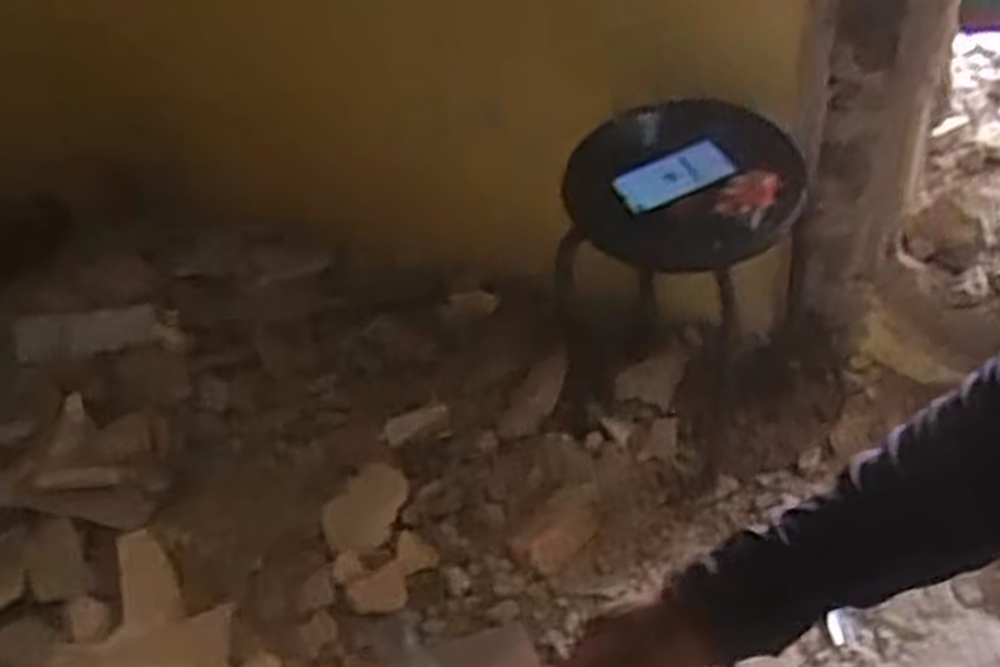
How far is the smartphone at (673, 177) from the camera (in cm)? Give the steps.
Opposite edges: (620, 200), (727, 155)
True span parallel to the image plane ≈ 14.7 cm
Span in pixels = √((727 − 620)² + (200 − 155)²) = 116 px
Focal length ≈ 1060 px
Depth = focal length × true span / span in pixels = 1060 × 14.7 / 116 = 134.3 cm
